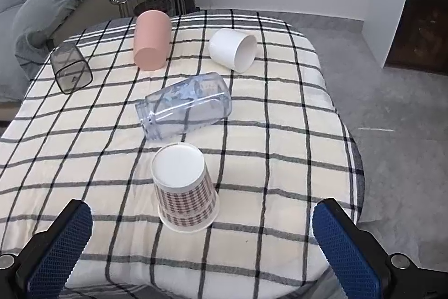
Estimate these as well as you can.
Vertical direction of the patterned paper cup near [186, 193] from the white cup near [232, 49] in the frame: down
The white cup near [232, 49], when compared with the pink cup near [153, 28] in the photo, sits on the right.
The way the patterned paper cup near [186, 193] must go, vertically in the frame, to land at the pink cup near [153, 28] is up.
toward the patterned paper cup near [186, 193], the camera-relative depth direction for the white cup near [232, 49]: closer
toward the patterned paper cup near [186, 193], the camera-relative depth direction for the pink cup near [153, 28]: closer
